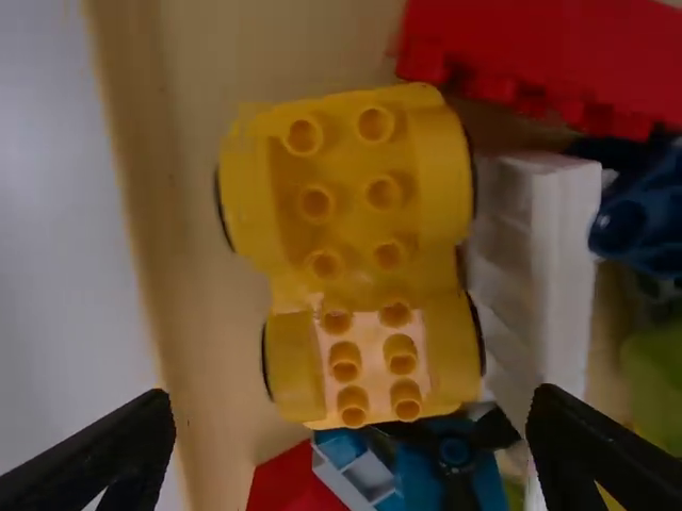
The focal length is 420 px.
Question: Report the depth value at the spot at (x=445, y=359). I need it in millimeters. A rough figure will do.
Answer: 111 mm

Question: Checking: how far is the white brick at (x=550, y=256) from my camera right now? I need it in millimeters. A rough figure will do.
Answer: 94 mm

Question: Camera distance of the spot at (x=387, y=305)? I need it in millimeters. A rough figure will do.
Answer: 109 mm

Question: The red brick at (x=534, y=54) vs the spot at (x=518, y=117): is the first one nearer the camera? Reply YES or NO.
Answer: YES

